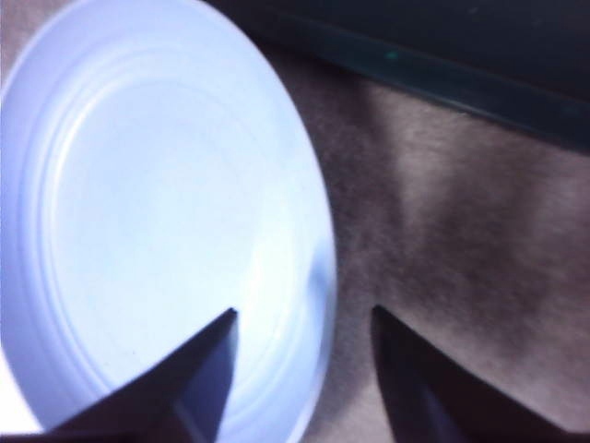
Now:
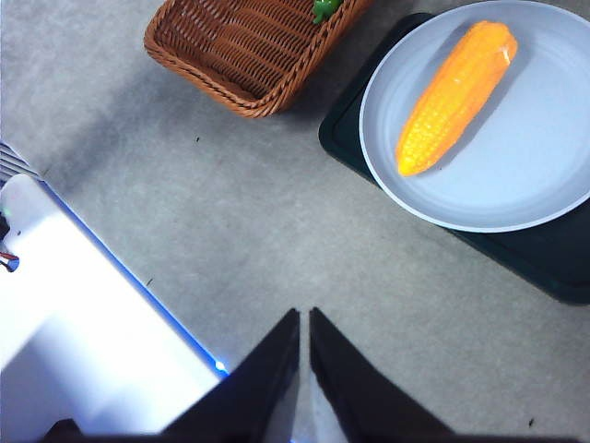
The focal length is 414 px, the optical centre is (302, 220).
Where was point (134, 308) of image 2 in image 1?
out of view
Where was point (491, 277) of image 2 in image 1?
out of view
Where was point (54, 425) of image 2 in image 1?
out of view
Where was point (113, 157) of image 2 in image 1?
out of view
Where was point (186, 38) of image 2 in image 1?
out of view
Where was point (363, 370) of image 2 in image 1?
on the gripper
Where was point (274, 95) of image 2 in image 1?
out of view
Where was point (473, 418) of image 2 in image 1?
out of view
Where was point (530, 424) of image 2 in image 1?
out of view
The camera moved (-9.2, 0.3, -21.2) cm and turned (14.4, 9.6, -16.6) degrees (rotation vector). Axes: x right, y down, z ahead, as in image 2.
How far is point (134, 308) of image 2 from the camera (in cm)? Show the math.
In image 1: out of view, so can't triangulate
Depth by eye ≈ 40.9 cm
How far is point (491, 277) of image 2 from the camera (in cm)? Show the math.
In image 1: out of view, so can't triangulate
Depth by eye ≈ 31.9 cm
